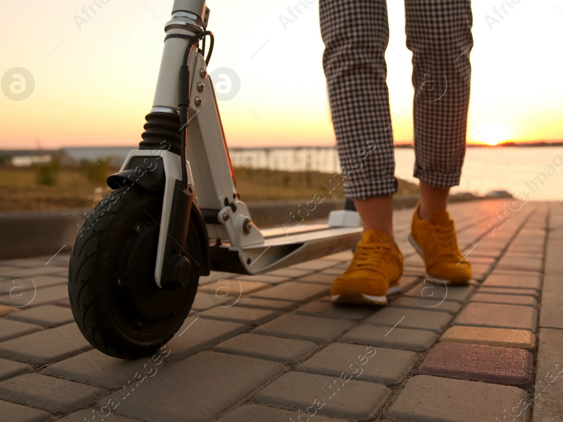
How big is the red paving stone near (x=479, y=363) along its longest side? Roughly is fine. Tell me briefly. Somewhere around 120 mm.
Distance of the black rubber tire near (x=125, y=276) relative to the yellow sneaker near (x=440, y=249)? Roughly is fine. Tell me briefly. Estimated: 631 mm.
